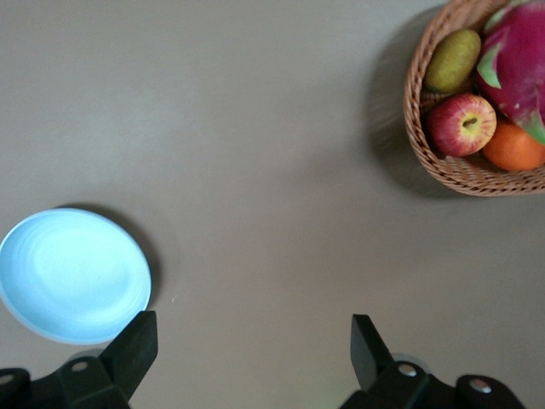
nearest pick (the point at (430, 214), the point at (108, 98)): point at (108, 98)
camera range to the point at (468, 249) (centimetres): 49
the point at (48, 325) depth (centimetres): 46
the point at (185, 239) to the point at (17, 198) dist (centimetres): 22
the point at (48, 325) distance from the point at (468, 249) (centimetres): 62
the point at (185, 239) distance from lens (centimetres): 46
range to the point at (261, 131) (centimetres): 42
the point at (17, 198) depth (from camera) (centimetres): 43
